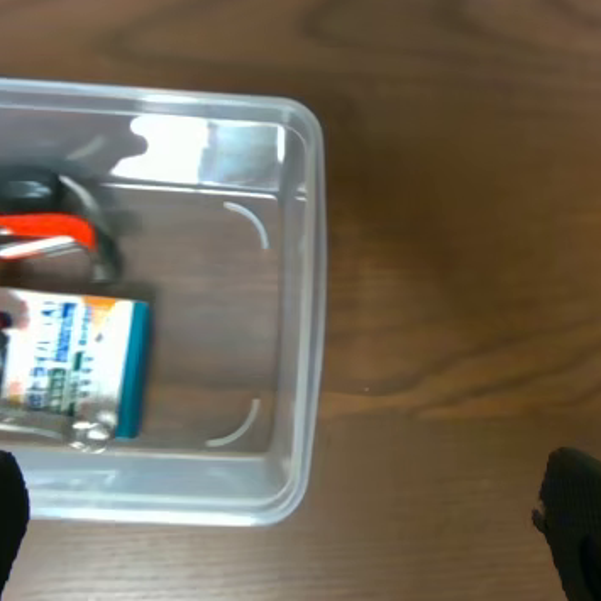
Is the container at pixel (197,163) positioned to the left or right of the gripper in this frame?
left
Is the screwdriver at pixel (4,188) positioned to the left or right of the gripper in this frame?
left
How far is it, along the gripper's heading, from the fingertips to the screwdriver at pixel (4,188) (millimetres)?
roughly 241mm
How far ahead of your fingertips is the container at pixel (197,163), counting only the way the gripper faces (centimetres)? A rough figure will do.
roughly 24cm
